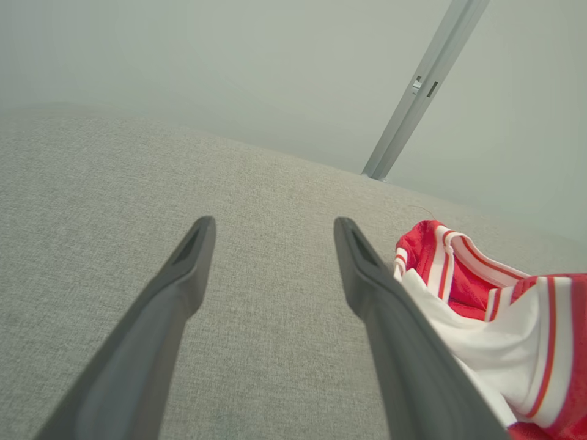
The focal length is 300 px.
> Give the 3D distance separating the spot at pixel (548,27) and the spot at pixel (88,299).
35.8 inches
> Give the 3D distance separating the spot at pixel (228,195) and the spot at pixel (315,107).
18.5 inches
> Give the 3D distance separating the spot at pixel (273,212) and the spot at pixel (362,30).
20.0 inches
